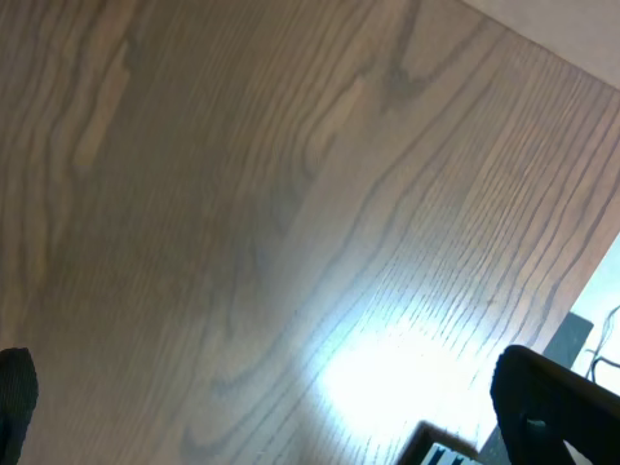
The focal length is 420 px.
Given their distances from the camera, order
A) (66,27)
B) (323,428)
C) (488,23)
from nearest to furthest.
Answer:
(66,27) → (488,23) → (323,428)

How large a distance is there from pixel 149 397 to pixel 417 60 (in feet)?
1.285

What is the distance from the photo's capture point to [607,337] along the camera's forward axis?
1331 mm

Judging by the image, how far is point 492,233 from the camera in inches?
15.66

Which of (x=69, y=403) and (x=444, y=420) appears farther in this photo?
(x=444, y=420)

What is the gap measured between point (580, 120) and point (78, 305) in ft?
1.576

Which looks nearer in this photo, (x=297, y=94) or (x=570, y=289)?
(x=297, y=94)

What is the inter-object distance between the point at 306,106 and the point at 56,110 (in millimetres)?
217

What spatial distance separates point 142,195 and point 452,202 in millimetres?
277

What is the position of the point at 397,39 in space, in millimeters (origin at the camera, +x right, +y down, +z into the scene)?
(73, -164, 363)

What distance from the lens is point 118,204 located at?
35.7 centimetres

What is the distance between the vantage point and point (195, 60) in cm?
34.7

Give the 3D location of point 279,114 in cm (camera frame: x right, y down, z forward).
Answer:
(-2.7, -10.2, 36.2)

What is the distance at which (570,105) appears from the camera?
0.388m

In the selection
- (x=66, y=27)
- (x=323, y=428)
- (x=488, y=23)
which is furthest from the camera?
(x=323, y=428)

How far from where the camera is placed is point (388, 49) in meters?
0.364

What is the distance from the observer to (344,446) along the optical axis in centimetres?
41.4

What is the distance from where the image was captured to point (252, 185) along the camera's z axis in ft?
1.207

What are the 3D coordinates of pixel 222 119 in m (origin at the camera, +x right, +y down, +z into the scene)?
(-0.076, -0.098, 0.357)

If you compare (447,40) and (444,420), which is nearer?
(447,40)

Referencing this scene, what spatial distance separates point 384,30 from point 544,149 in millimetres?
177

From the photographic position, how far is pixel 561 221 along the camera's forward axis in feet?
1.322

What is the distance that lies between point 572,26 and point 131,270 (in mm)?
407
